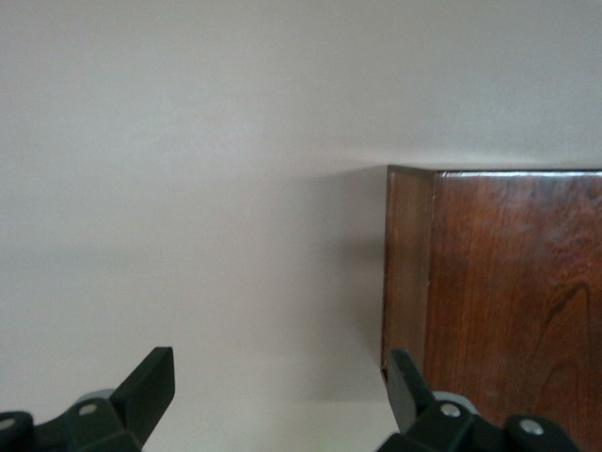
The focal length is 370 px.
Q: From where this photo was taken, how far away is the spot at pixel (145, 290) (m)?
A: Depth: 0.598 m.
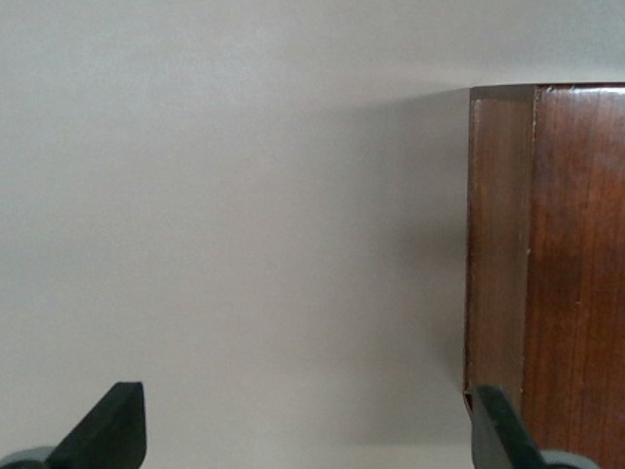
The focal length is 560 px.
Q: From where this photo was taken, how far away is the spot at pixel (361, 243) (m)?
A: Depth: 0.604 m.
